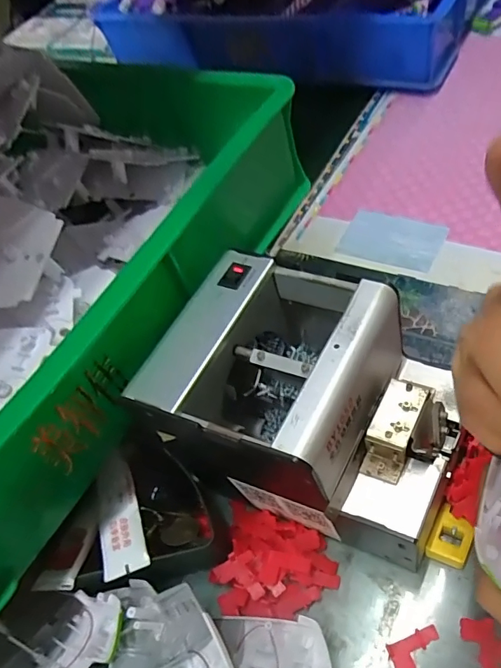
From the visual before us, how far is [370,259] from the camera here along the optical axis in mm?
506

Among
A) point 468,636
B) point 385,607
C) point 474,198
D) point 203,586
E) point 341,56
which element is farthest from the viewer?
point 341,56

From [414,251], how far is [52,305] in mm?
337

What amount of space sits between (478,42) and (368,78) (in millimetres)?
159

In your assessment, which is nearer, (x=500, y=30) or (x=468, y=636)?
(x=468, y=636)

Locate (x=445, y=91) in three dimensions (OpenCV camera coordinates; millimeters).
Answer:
(263, -294, 651)

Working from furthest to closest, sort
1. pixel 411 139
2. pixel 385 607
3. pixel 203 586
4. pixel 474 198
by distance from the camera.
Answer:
1. pixel 411 139
2. pixel 474 198
3. pixel 203 586
4. pixel 385 607

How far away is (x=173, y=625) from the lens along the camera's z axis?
0.278 metres

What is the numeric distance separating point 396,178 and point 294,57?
273 millimetres

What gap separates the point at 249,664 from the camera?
272mm

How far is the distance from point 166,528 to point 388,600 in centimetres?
17.3

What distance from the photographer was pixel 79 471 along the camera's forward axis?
350 mm

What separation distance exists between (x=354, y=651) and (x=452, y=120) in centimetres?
62.3

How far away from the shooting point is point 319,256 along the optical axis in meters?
0.528

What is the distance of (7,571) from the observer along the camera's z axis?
26.9cm

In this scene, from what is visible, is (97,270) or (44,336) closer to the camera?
(44,336)

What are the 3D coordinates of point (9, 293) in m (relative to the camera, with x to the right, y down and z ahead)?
(-0.130, -0.012, 0.319)

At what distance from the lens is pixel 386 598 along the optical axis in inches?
10.94

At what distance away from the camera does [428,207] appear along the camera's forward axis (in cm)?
53.1

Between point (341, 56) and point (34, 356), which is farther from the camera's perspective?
point (341, 56)

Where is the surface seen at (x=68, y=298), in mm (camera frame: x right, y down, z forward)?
(-104, -11, 334)

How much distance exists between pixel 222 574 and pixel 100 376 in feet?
0.518

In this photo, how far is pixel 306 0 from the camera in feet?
2.460
